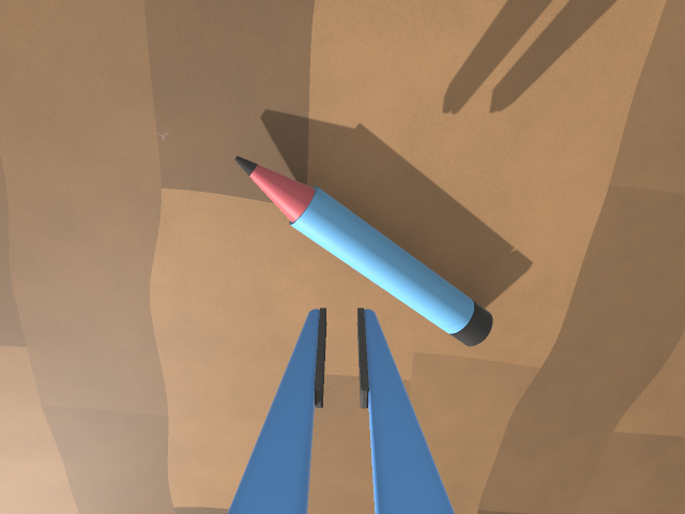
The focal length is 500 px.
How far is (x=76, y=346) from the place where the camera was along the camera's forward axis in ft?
0.600

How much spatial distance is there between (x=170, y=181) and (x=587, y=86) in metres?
0.125

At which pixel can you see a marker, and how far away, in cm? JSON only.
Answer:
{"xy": [373, 255], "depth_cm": 15.2}

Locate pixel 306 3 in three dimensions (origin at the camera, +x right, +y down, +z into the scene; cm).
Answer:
(-0.9, -6.6, 13.1)

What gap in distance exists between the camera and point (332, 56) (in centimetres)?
13.7

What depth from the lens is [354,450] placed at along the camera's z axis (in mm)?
212

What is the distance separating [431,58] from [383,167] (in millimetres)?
33

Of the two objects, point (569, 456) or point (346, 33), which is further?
point (569, 456)

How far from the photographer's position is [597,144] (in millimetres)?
151

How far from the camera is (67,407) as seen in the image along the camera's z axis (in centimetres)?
19.7

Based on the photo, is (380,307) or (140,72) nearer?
(140,72)

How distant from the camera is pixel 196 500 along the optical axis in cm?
22.6

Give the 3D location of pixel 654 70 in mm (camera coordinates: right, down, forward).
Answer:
(88, -53, 141)

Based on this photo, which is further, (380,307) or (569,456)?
(569,456)

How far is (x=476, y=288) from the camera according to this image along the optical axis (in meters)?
0.175

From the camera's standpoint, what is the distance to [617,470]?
0.222 m

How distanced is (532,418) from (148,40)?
0.634ft

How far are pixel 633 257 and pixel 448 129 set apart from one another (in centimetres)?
8.0
